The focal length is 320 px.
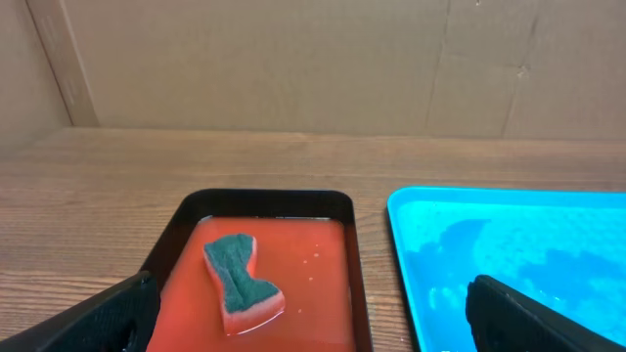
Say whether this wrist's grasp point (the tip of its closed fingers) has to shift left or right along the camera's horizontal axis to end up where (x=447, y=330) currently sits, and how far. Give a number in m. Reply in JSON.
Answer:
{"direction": "right", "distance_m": 0.110}

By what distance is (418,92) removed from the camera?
23.05 inches

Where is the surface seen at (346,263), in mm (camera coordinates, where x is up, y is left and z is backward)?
(-87, -32, -319)

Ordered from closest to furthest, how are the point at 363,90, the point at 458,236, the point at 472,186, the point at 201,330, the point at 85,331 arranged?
1. the point at 85,331
2. the point at 201,330
3. the point at 458,236
4. the point at 472,186
5. the point at 363,90

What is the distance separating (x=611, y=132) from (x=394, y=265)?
0.57 m

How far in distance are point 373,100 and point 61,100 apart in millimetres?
653

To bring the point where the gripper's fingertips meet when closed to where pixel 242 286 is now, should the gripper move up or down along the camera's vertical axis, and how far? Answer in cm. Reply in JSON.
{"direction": "down", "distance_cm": 5.7}

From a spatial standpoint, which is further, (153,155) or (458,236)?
(153,155)

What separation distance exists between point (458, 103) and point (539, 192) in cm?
23.6

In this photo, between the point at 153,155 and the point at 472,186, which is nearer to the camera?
the point at 472,186

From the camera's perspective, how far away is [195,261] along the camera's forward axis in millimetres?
321

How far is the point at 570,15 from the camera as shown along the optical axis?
1.665 ft

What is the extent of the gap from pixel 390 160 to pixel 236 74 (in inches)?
12.86

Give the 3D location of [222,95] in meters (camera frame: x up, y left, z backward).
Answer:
(0.159, 0.180, -0.617)

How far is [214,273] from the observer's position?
28.7 cm

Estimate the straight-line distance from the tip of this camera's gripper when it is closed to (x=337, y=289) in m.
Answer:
0.21

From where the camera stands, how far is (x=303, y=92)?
0.60 m

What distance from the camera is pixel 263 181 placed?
1.544ft

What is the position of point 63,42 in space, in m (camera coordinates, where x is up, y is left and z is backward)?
(0.255, 0.477, -0.595)

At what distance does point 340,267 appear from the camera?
315mm

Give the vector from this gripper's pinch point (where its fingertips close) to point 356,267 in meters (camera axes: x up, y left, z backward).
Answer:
(-0.048, -0.038, -0.191)

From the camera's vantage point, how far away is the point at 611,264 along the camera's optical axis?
12.73 inches

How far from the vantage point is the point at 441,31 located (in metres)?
0.53

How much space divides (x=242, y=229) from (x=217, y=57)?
368 millimetres

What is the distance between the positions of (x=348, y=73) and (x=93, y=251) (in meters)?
0.47

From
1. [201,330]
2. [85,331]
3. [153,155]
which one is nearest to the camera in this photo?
[85,331]

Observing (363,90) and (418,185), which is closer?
(418,185)
